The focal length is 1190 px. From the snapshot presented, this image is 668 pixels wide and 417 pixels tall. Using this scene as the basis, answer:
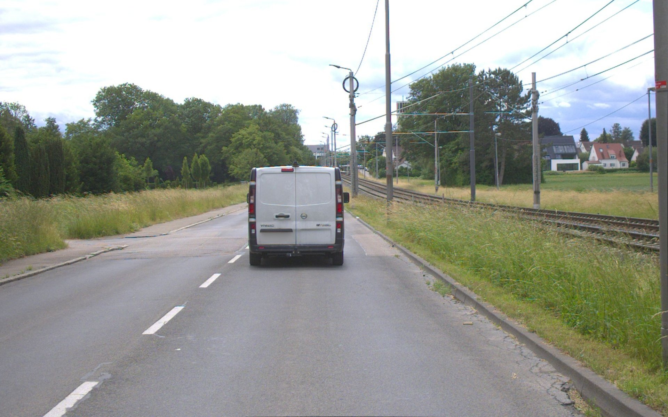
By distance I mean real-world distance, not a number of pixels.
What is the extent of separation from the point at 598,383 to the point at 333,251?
43.4 ft

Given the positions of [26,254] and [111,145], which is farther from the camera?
[111,145]

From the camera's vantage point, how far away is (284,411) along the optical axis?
8.24 metres

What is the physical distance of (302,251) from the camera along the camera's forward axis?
71.6 feet

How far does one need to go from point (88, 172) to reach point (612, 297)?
204 ft

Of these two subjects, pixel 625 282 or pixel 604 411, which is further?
pixel 625 282

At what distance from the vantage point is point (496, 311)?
14.1 metres

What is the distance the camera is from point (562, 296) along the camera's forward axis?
12.9 metres

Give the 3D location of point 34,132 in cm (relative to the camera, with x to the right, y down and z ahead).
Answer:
(-1628, -392, 6529)

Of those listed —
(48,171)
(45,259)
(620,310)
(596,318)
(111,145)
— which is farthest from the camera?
(111,145)

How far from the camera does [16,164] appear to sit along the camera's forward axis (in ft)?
191

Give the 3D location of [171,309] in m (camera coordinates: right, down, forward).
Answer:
(-2.06, 1.34, 15.25)

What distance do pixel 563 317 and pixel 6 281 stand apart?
11449 mm

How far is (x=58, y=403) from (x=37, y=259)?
19.4 meters

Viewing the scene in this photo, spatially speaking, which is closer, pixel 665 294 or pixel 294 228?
pixel 665 294

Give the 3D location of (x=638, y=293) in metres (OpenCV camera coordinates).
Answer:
(2.60, 0.75, 10.12)

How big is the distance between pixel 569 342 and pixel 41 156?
58040 millimetres

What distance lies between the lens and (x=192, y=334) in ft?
41.1

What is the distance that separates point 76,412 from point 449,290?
10.1 metres

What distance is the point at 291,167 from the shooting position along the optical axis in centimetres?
2221

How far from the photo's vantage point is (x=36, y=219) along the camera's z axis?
91.3 ft

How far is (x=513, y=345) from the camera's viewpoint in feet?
38.2

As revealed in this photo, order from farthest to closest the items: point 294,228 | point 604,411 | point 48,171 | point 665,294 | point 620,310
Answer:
point 48,171
point 294,228
point 620,310
point 665,294
point 604,411
